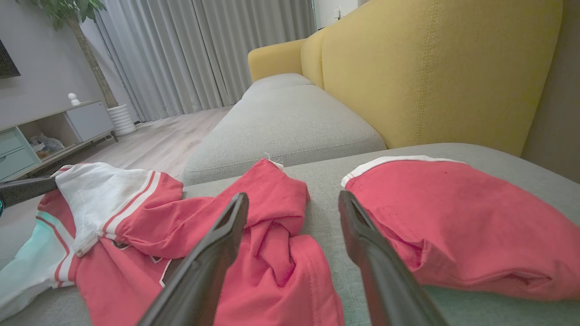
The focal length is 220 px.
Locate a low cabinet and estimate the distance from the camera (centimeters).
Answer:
(45,131), 204.9 centimeters

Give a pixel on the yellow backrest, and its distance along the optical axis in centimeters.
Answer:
[430, 68], 43.5 centimeters

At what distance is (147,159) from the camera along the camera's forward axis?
1.796 metres

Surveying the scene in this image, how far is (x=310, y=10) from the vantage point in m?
2.979

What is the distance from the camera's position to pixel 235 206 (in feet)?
0.318

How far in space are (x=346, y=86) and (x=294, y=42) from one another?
1.928 m

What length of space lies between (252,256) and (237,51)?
11.825 feet

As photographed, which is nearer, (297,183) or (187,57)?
(297,183)

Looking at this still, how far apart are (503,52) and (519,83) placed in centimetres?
8.3

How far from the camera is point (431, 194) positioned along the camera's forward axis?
19.7 centimetres

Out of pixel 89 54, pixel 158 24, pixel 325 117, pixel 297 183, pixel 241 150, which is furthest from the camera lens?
pixel 158 24

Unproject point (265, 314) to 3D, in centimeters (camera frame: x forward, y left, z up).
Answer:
(14.6, 1.6, -8.8)

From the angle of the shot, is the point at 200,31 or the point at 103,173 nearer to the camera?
the point at 103,173

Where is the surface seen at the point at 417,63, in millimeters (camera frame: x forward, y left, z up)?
(448, -260, 242)

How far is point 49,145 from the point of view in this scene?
1.962 metres

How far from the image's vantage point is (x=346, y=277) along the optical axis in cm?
18.1

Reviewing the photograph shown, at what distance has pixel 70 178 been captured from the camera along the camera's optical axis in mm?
270

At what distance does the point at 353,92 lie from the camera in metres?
0.837

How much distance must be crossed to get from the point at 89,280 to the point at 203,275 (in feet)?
0.729
